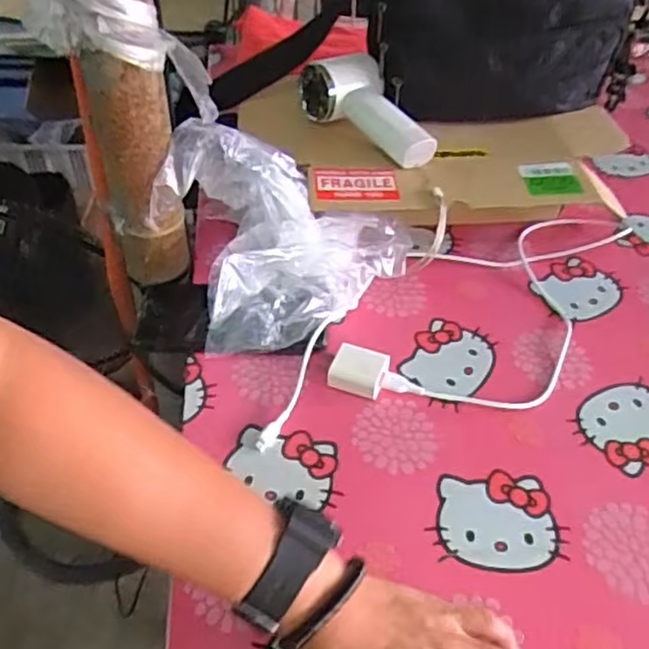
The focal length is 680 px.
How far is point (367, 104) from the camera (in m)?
0.646
